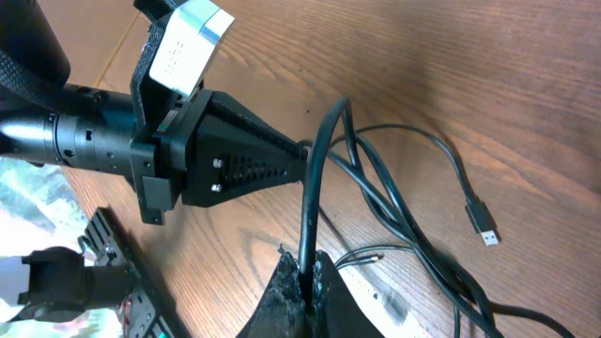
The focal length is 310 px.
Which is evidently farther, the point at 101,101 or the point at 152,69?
the point at 101,101

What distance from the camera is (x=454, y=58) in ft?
1.111

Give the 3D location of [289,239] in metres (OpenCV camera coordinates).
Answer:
(-0.010, 0.092, 0.387)

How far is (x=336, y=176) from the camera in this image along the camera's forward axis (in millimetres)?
376

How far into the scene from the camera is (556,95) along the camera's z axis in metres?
0.280

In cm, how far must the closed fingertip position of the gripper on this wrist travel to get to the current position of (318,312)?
3.3

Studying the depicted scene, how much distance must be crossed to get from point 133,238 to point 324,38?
1.592 ft

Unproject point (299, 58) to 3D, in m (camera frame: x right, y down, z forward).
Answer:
(0.002, -0.165, 0.463)

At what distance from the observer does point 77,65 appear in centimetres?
78.4

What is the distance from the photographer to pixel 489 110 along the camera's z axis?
30.5cm

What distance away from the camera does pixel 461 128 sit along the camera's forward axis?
315 millimetres

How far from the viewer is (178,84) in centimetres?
16.0

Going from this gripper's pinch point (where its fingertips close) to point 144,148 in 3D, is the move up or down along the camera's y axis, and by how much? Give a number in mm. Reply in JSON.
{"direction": "up", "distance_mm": 45}

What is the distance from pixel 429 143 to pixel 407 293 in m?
0.157

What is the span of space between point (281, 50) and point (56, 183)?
31.59 inches

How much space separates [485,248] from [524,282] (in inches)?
1.48

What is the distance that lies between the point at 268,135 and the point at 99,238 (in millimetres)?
547

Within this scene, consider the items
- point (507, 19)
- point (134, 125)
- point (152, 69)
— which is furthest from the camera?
point (507, 19)

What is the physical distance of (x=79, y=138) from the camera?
0.593 feet

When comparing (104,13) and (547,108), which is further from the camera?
(104,13)

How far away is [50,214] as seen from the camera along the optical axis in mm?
908

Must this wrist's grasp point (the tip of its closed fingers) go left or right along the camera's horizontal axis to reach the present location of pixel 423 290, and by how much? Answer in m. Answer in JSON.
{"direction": "right", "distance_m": 0.122}

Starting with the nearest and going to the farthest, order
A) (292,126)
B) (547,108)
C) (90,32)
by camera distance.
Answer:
(547,108) < (292,126) < (90,32)

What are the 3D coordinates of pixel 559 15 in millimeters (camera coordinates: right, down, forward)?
(256, -149, 296)

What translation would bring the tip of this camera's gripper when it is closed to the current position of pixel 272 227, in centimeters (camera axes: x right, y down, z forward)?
(-3.3, 4.5, 31.0)

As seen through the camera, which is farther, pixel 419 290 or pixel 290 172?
pixel 419 290

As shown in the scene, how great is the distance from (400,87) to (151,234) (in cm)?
47.0
